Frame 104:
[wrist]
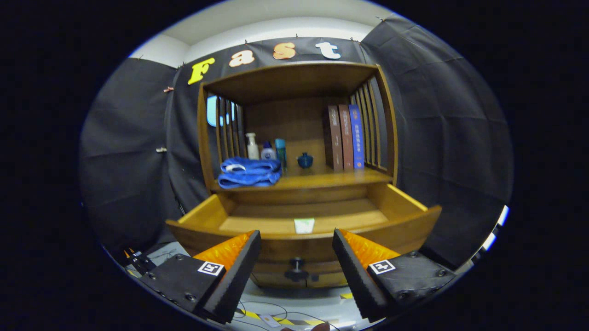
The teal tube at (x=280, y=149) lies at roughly 563 mm from the camera.
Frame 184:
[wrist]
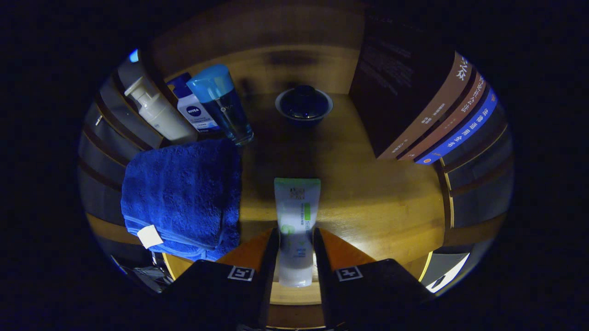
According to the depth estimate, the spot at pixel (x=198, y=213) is 114 mm from the camera.
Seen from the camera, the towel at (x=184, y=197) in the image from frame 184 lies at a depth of 117 mm.
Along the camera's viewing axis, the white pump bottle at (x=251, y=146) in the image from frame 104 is 578 mm out.
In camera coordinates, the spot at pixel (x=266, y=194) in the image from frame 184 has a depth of 182 mm.
